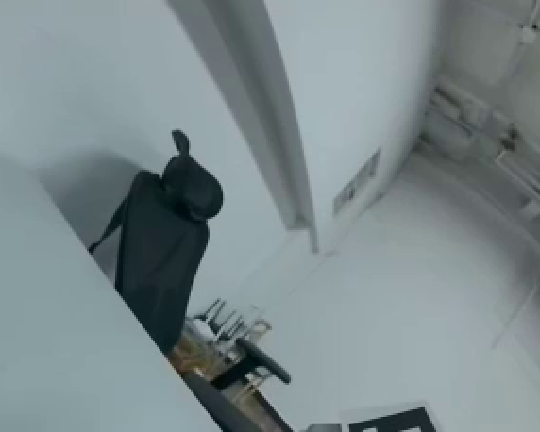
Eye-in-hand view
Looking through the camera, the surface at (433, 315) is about 2.43 m away.
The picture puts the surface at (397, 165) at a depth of 2.86 m.
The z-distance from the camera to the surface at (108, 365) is 0.24 m.
